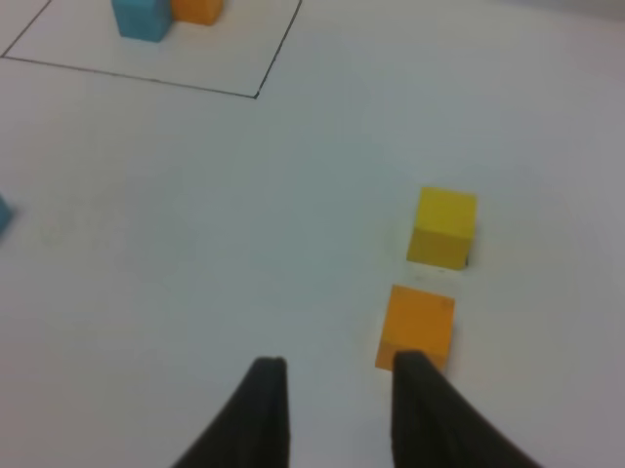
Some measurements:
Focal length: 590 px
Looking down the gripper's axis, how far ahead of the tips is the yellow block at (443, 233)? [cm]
27.4 centimeters.

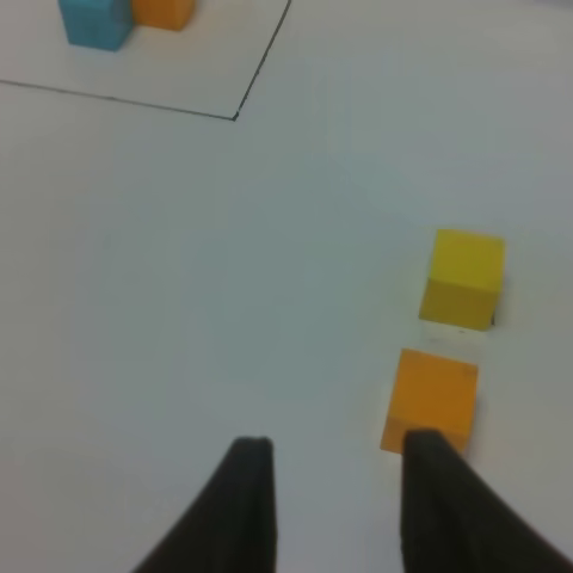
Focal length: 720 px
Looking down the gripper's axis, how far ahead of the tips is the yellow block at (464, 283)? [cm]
27.4 centimeters.

